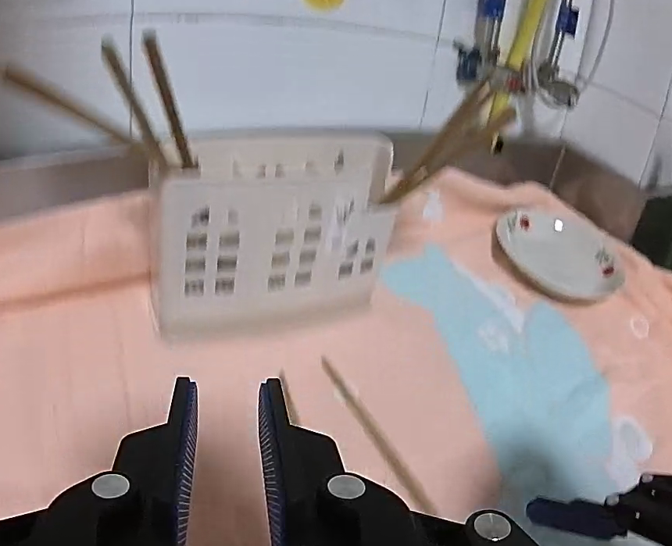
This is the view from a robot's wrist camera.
camera proximity the white plate @ 559,255 vs the chopstick @ 371,430: the chopstick
range to the peach towel @ 35,392: 27.5 centimetres
the cream utensil holder @ 269,244 depth estimate: 33.4 centimetres
point 581,405 z-depth: 38.8 centimetres
